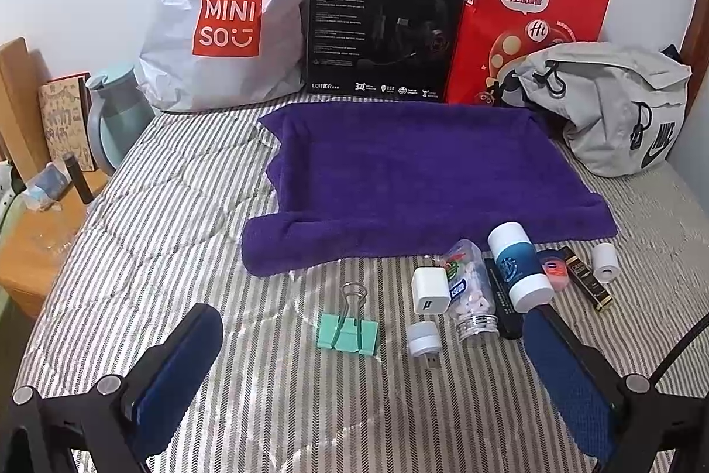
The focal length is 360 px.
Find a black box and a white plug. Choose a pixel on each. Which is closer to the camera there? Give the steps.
Black box: pixel (384, 4), depth: about 42.9 cm
White plug: pixel (430, 282), depth: about 27.0 cm
Compare the depths: 27.0 < 42.9
Closer: white plug
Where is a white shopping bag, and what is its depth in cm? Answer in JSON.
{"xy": [225, 31], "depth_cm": 37.1}
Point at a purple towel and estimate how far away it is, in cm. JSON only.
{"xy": [368, 179], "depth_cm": 38.0}
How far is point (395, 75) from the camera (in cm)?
50.3
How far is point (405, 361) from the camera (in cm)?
24.4
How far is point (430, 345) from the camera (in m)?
0.23
